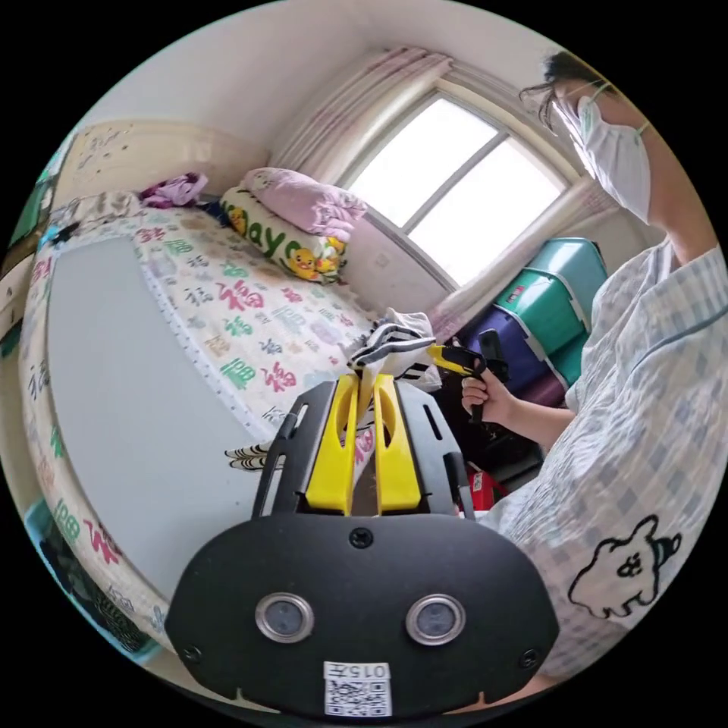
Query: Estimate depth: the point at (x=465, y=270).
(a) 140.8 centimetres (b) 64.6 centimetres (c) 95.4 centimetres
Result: a
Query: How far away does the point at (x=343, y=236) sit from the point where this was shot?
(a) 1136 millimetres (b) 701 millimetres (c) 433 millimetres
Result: a
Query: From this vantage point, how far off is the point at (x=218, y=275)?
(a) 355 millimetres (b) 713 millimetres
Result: b
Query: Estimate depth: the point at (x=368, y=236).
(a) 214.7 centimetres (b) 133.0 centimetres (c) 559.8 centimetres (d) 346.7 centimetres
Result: b
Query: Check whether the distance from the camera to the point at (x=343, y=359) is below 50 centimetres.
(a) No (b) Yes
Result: a
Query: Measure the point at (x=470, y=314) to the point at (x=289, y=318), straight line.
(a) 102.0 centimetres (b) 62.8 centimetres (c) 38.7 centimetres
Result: a
